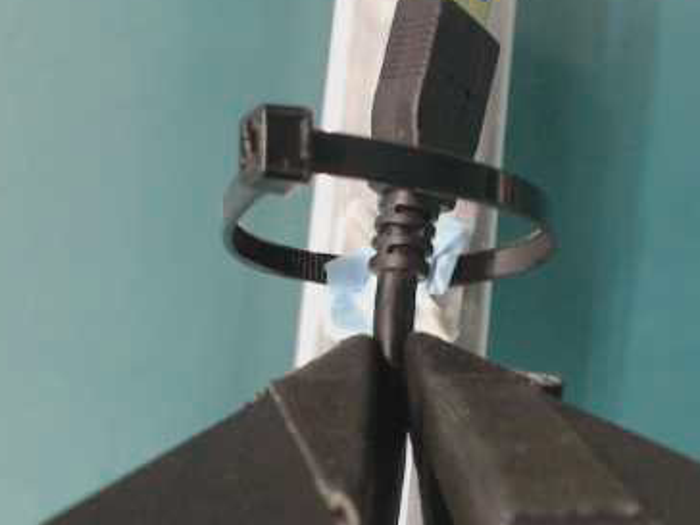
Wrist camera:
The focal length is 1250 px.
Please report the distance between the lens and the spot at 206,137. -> 22.6 centimetres
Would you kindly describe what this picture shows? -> Two dark gripper fingers are around a black cable with a connector at its end, with a looped zip tie around it and a pale strip and teal surface behind.
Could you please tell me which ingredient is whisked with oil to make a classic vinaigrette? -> Vinegar
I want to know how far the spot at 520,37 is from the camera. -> 23.1 centimetres
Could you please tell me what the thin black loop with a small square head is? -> It is a black plastic cable tie.
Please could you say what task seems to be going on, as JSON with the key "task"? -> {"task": "handling a cable that has a zip tie looped around it"}
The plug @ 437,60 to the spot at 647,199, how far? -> 7.7 centimetres
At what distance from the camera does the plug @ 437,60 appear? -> 16.3 centimetres
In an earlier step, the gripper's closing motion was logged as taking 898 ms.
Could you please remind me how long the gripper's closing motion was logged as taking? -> The closing motion was logged as taking 898 ms.
